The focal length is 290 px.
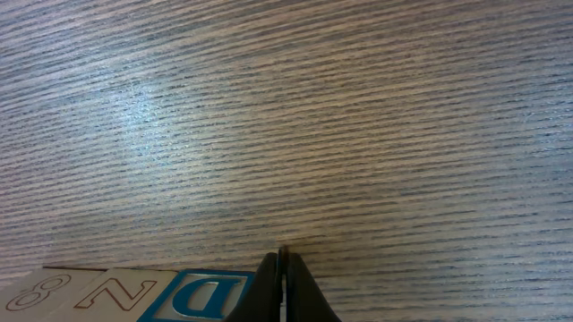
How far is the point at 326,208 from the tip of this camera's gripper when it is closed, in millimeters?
24

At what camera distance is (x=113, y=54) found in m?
0.097

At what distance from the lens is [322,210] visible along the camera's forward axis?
0.097 metres

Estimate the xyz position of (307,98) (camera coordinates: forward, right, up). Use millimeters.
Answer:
(92, 8, 19)

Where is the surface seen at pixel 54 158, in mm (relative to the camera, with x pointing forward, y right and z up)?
(107, -85, 1)

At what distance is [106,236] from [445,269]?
121 millimetres

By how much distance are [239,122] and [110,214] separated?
61 millimetres

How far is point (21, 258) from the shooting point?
11.6cm

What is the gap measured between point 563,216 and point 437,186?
3.8 centimetres

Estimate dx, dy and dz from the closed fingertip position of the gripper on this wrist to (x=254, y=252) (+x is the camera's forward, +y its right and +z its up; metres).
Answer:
(0.007, -0.010, 0.002)

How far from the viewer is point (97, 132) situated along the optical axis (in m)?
0.102

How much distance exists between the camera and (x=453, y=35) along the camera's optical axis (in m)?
0.083

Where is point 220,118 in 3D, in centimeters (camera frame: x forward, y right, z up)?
(9.6, -2.1, 1.4)

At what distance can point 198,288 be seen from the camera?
93 millimetres

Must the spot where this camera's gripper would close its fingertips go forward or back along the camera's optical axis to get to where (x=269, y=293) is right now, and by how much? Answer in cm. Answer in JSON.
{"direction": "back", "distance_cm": 2.9}

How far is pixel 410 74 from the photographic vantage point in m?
0.087

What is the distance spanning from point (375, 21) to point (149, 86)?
75 mm

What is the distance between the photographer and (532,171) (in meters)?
0.087

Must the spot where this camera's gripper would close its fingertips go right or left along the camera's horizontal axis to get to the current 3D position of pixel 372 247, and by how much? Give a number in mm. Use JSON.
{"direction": "right", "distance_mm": 30}

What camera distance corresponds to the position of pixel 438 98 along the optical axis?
3.43 inches

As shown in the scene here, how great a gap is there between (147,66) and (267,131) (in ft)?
0.150

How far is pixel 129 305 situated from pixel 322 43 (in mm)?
97
